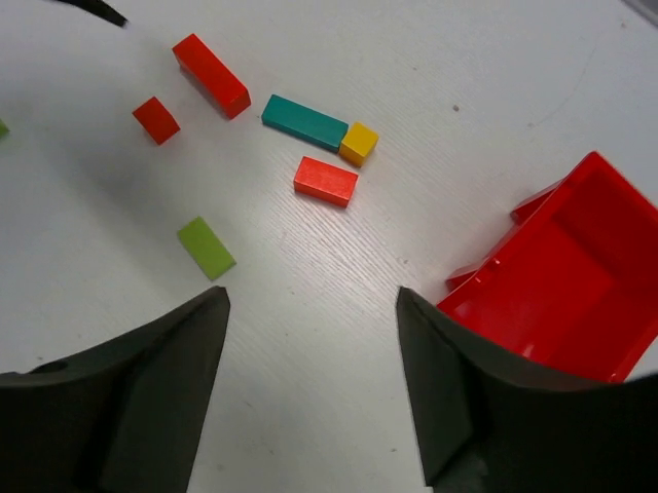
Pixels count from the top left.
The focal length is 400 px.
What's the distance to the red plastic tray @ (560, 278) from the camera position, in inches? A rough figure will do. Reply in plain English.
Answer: Looking through the camera, the red plastic tray @ (560, 278) is about 14 inches away.
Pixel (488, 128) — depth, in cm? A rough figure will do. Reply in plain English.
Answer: The distance from the camera to pixel (488, 128) is 38 centimeters.
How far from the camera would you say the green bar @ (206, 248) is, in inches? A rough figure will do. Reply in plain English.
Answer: From the lens, the green bar @ (206, 248) is about 13 inches away.
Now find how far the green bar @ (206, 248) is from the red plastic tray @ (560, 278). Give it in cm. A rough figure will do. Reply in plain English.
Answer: A straight line from the red plastic tray @ (560, 278) to the green bar @ (206, 248) would be 31 centimeters long.
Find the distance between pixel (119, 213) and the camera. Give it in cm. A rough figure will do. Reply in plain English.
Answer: The camera sees pixel (119, 213) at a depth of 35 centimeters.
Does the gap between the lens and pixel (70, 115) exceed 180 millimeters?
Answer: Yes
